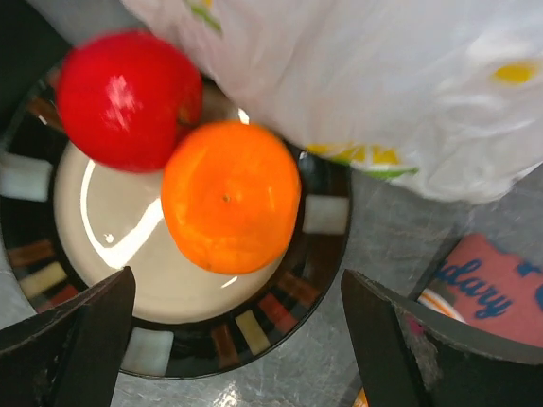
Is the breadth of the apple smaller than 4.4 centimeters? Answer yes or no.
No
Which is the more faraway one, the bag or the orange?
orange
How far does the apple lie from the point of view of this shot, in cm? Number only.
17.7
